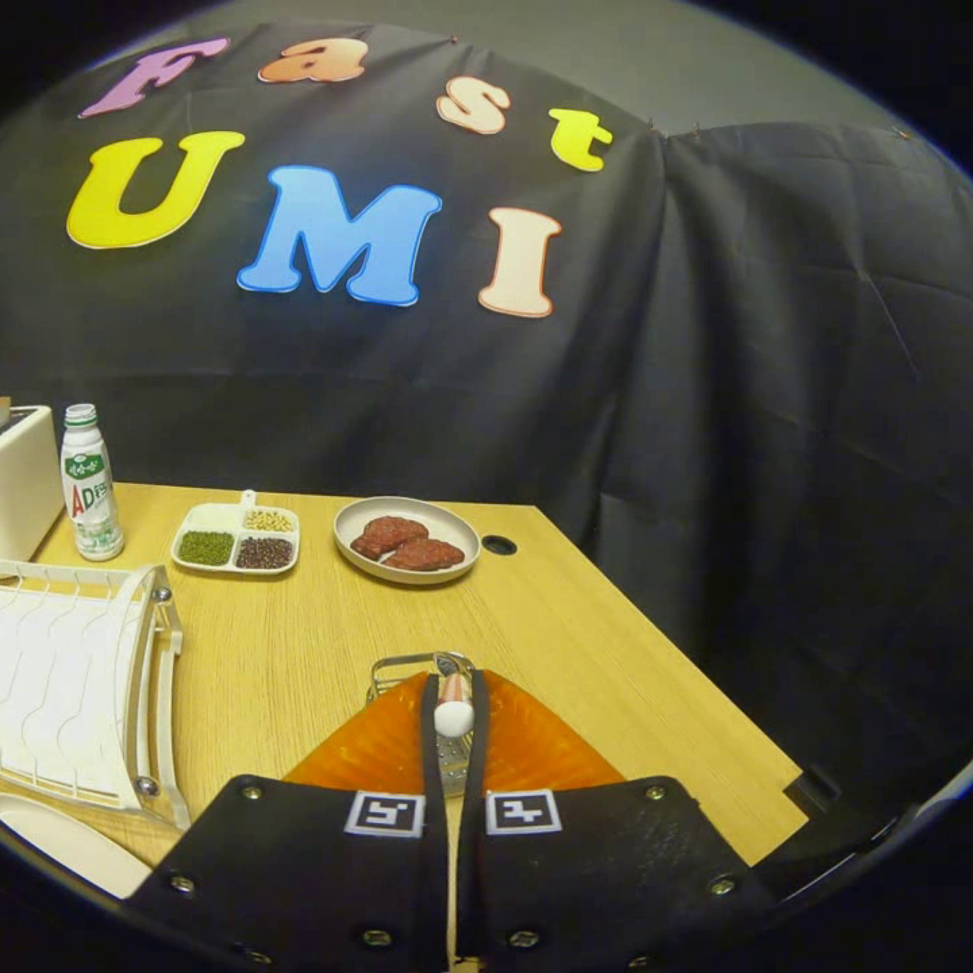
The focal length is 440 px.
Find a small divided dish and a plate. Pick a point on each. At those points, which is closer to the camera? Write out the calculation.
Small divided dish: at (214, 518), depth ≈ 53.7 cm
Plate: at (442, 522), depth ≈ 67.5 cm
Comparison: 53.7 < 67.5
Closer: small divided dish
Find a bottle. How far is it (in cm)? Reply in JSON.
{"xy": [88, 481], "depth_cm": 33.7}
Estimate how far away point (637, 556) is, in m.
1.01
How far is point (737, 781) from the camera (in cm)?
26.2
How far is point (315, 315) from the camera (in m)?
0.72
